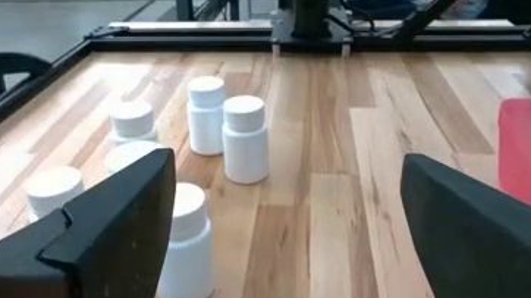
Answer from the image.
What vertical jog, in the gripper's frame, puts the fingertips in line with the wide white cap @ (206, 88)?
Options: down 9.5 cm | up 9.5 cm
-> down 9.5 cm
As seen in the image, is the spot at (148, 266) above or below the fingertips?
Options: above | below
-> below
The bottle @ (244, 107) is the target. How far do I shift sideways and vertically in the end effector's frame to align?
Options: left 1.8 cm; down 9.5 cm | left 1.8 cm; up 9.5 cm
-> left 1.8 cm; down 9.5 cm
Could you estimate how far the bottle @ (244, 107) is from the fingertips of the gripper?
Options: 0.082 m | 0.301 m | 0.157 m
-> 0.301 m
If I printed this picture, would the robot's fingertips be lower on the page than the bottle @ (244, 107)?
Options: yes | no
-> yes
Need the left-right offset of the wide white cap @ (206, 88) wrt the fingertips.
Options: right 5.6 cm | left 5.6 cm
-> left 5.6 cm
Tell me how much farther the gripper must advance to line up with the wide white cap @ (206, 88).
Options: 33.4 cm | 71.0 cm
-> 33.4 cm
